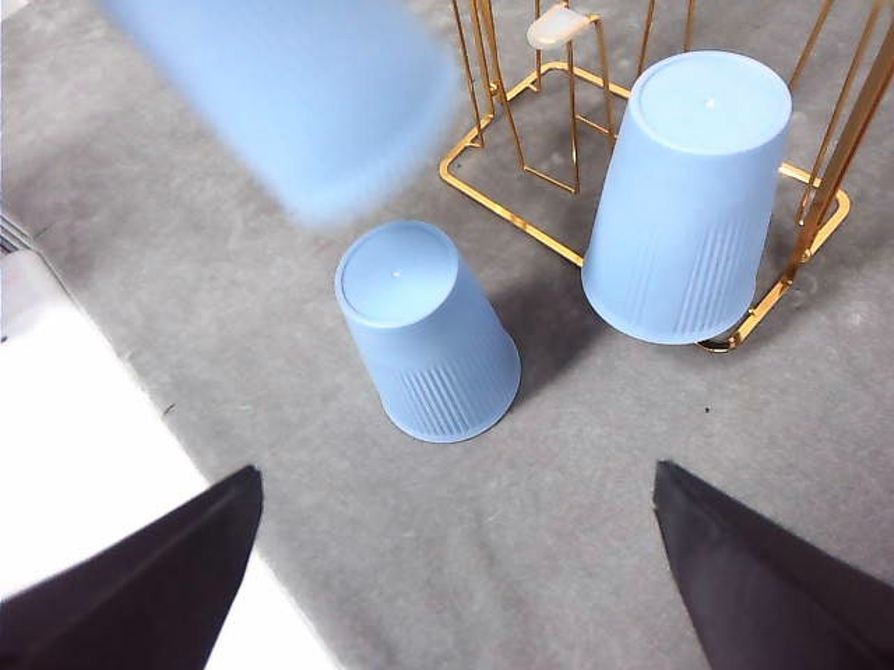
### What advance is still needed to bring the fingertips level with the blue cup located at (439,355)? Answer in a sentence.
Along the tool axis, the blue cup located at (439,355) sits beyond the tool tip by 15.3 cm.

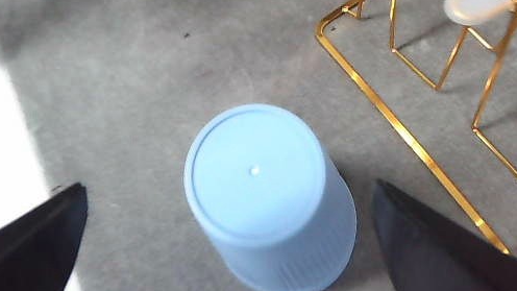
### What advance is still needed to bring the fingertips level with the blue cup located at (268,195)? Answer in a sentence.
Along the tool axis, the blue cup located at (268,195) sits beyond the tool tip by 4.8 cm.

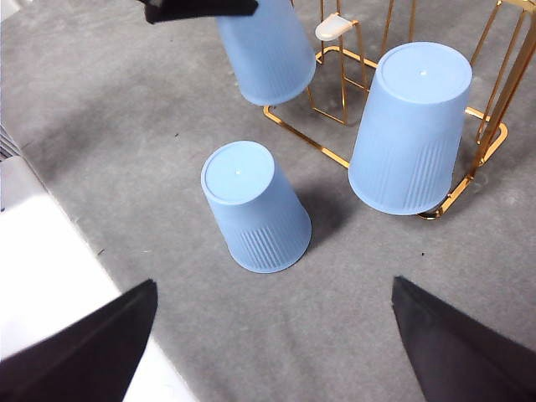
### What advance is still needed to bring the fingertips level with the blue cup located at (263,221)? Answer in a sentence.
Along the tool axis, the blue cup located at (263,221) sits beyond the tool tip by 15.2 cm.

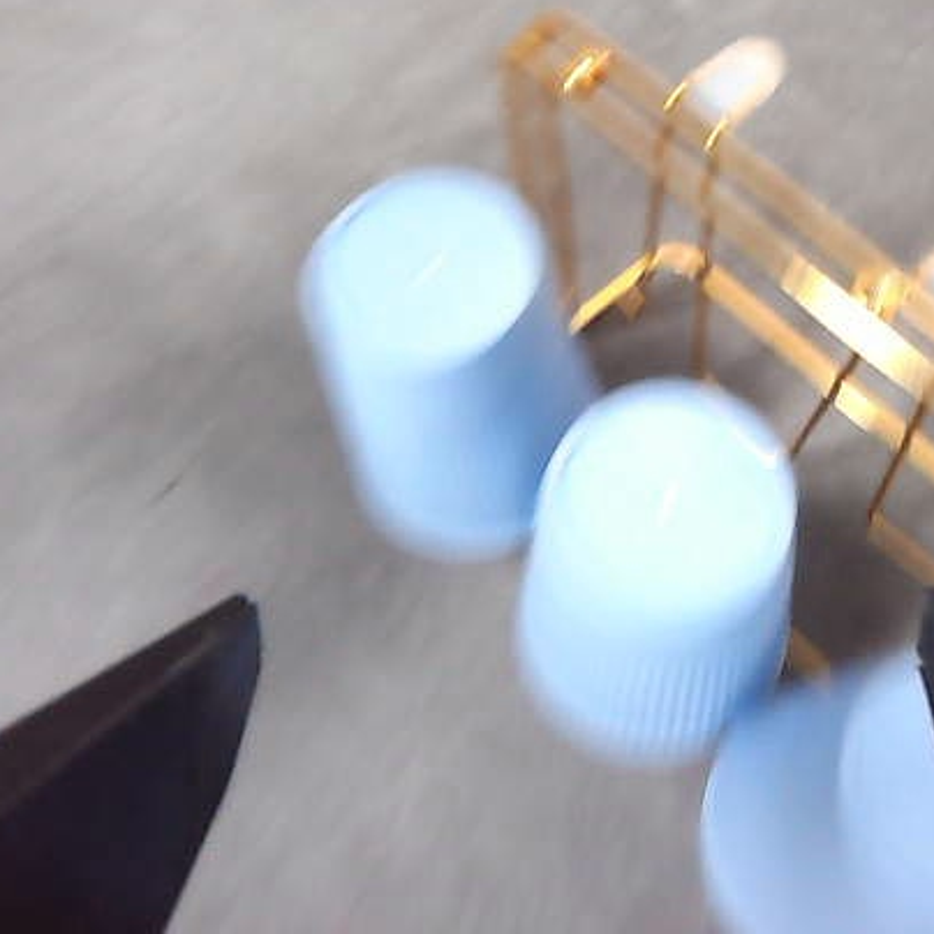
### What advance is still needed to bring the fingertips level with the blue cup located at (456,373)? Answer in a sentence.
Along the tool axis, the blue cup located at (456,373) sits beyond the tool tip by 12.5 cm.

